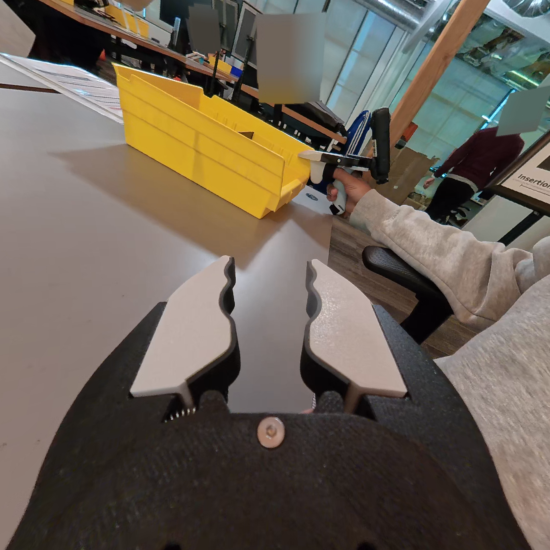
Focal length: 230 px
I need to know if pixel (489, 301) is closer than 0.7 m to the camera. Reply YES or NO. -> YES
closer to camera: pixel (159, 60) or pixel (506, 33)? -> pixel (159, 60)
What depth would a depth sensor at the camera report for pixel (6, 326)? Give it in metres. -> 0.14 m
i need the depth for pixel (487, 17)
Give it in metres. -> 3.26 m
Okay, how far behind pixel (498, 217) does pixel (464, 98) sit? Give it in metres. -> 2.45 m
